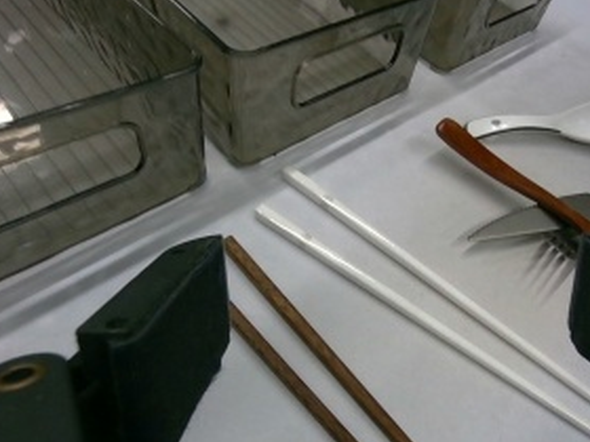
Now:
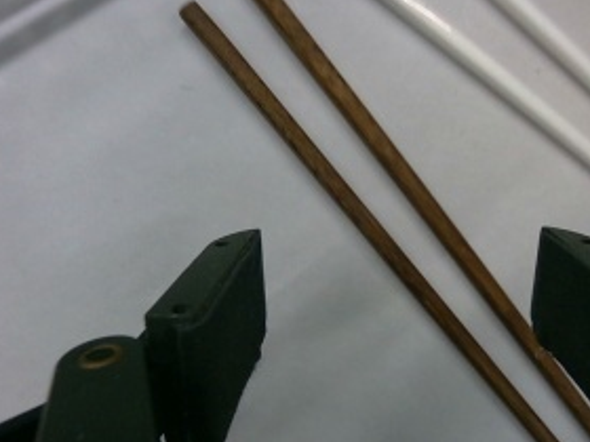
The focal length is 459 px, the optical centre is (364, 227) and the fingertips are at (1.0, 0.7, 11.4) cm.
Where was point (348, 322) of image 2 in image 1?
out of view
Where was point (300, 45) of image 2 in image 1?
[264, 287]
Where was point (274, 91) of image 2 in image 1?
[249, 319]
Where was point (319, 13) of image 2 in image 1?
[276, 267]
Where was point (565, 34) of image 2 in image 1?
[434, 272]
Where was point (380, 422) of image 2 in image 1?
out of view
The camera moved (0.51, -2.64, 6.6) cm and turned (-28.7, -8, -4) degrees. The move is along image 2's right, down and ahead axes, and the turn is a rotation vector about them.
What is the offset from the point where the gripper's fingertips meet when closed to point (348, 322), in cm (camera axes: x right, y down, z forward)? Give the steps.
Same point in image 1: out of view, so can't triangulate
Depth: about 13.9 cm
Right of the camera = (x - centre x) * depth / focal length = (348 - 364) * 13.9 / 459 = -0.5 cm
Down from the camera = (y - centre y) * depth / focal length = (322 - 227) * 13.9 / 459 = 2.9 cm
From the fingertips = (right, down, depth) - fingertips = (-0.5, 2.9, 13.9) - (1.0, 0.7, 11.4) = (-1.5, 2.2, 2.5) cm
Between the fingers? no
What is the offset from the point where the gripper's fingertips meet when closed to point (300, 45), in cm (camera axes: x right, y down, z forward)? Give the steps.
Same point in image 1: (264, 287)
Lens distortion: small
Without the rotation = (264, 287) rotated by (28.7, 8, 4) degrees = (331, 44)
Parallax in x = 331 - 300 = 31 px
Pixels from centre = 331 - 364 = -33 px
Depth = (focal length * move right - pixels from centre * move ahead) / parallax = (459 * 0.51 - (-33) * 6.6) / 31 = (234.09 - (-217.8)) / 31 = 451.89 / 31 = 14.6 cm
Right of the camera = (x - centre x) * depth / focal length = (300 - 364) * 14.6 / 459 = -2.0 cm
Down from the camera = (y - centre y) * depth / focal length = (45 - 227) * 14.6 / 459 = -5.8 cm
From the fingertips = (right, down, depth) - fingertips = (-2.0, -5.8, 14.6) - (1.0, 0.7, 11.4) = (-3.0, -6.5, 3.2) cm
Between the fingers? no
